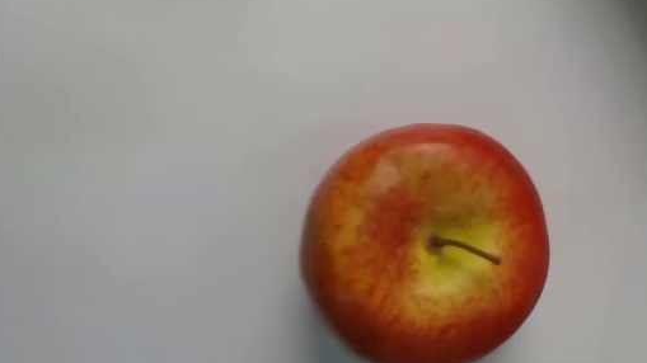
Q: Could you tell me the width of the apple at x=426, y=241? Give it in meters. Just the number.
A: 0.075
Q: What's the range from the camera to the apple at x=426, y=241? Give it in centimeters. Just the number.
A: 22.7
